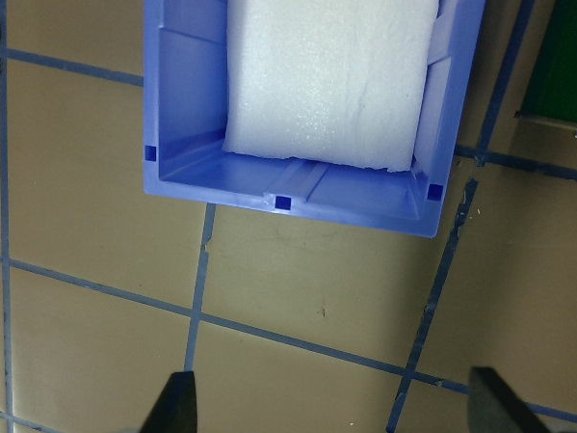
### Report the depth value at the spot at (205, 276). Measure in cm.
48.6

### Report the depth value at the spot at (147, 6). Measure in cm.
28.2

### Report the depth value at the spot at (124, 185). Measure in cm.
47.1

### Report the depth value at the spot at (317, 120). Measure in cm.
38.4

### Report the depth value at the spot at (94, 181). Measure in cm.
47.7

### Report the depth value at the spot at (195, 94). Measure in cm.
34.6

